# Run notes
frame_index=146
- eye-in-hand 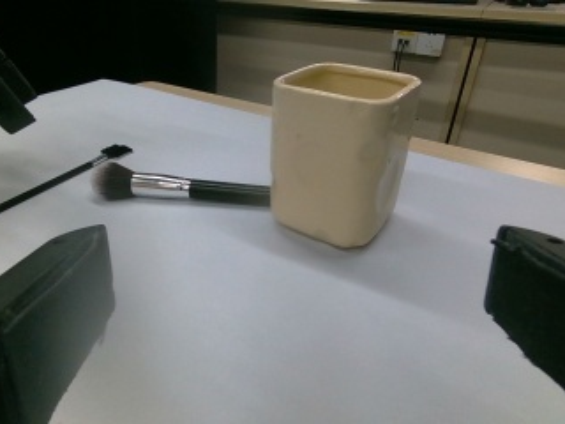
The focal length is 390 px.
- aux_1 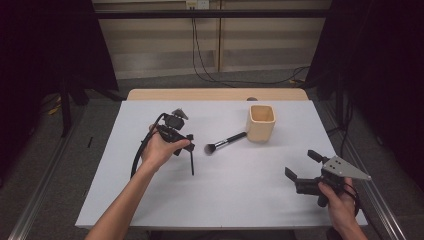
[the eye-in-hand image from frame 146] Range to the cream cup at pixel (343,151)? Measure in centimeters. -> 23.3
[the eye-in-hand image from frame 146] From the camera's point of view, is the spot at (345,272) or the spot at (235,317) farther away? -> spot at (345,272)
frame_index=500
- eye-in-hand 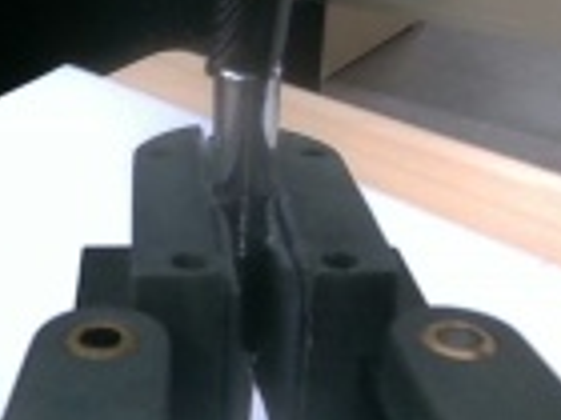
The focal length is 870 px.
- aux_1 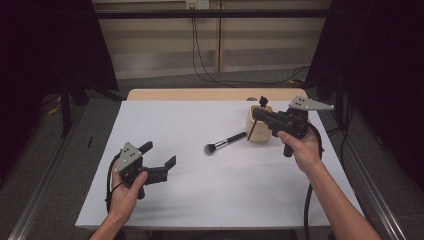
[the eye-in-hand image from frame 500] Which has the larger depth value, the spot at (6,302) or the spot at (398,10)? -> spot at (398,10)
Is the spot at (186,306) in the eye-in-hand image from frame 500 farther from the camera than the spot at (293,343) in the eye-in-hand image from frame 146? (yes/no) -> No.
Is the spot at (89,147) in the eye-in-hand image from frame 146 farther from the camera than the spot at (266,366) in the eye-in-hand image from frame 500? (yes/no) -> Yes.
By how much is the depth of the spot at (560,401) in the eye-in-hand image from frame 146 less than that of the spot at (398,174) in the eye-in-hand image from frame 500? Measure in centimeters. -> 34.5
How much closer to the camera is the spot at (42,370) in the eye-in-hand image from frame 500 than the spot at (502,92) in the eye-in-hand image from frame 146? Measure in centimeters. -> 125.3
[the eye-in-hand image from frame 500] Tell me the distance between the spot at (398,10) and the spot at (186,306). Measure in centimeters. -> 172.1
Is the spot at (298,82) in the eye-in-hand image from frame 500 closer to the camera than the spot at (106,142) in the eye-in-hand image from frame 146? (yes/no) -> No.
